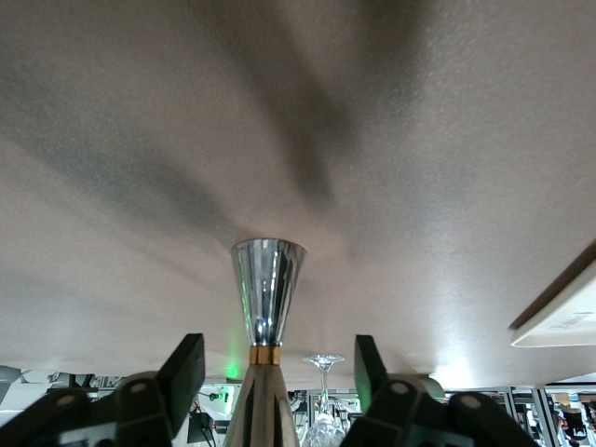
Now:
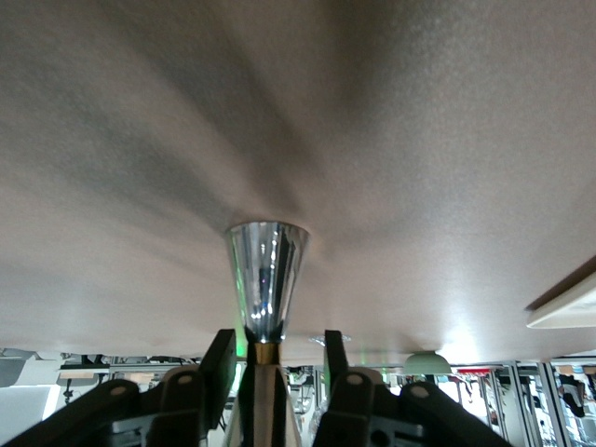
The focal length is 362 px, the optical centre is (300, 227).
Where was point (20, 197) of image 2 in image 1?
[59, 214]
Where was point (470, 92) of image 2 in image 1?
[433, 137]
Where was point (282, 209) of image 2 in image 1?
[283, 227]
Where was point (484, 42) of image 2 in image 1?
[439, 102]
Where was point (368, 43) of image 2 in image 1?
[353, 101]
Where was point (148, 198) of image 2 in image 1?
[168, 216]
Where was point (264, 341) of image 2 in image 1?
[264, 344]
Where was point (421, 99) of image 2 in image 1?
[395, 141]
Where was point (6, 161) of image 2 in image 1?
[56, 183]
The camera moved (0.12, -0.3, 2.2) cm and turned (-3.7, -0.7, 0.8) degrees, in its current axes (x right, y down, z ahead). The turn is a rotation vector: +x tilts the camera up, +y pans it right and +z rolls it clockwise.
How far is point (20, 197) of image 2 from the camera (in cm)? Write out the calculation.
Same point in image 1: (59, 214)
Lens distortion: small
Without the rotation = (59, 214) rotated by (3.7, 0.7, -0.8) degrees = (64, 194)
Disparity in x = 64 − 20 = 44 px
Pixels from centre = 64 − 300 = -236 px
Depth = (focal length × move right − pixels from centre × move ahead) / disparity = (362 × 0.12 − (-236) × 2.2) / 44 = (43.44 − (-519.2)) / 44 = 562.64 / 44 = 12.8 cm
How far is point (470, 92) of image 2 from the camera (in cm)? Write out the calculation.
Same point in image 1: (433, 137)
Lens distortion: small
Without the rotation = (433, 137) rotated by (3.7, 0.7, -0.8) degrees = (439, 109)
Disparity in x = 439 − 470 = -31 px
Pixels from centre = 439 − 300 = 139 px
Depth = (focal length × move right − pixels from centre × move ahead) / disparity = (362 × 0.12 − 139 × 2.2) / (-31) = (43.44 − 305.8) / (-31) = -262.36 / (-31) = 8.5 cm
